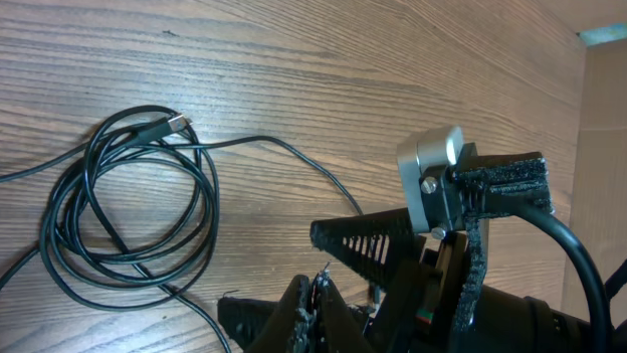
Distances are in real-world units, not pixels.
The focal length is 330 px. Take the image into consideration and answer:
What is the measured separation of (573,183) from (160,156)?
94.3 cm

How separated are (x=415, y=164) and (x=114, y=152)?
238mm

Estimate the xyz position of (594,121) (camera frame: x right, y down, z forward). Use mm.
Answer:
(693, -136, 789)

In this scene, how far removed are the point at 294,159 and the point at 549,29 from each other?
69.0 cm

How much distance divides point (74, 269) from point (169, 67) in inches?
7.27

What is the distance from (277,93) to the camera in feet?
1.153

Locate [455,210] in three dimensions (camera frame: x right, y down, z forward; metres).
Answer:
(0.056, 0.014, 0.128)

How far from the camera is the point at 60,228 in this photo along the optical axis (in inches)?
9.99

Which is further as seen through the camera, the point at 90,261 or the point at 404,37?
the point at 404,37

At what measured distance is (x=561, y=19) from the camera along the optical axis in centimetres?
72.0

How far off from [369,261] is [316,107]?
0.207 m

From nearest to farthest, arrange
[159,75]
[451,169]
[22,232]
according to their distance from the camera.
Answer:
[451,169] → [22,232] → [159,75]

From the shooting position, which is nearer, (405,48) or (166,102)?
(166,102)

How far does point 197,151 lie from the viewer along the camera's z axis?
12.08 inches

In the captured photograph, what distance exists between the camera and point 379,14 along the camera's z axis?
1.391 ft

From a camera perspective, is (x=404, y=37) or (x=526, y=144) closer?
(x=404, y=37)

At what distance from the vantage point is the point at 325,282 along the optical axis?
86mm

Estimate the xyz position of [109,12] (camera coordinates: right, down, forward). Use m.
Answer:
(-0.166, -0.133, 0.265)

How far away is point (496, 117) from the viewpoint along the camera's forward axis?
0.592 meters

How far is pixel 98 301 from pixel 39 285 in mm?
43

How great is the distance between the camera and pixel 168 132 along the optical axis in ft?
0.892

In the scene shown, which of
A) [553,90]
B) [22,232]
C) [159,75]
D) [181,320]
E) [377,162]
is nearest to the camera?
[22,232]

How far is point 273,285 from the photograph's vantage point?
361 mm
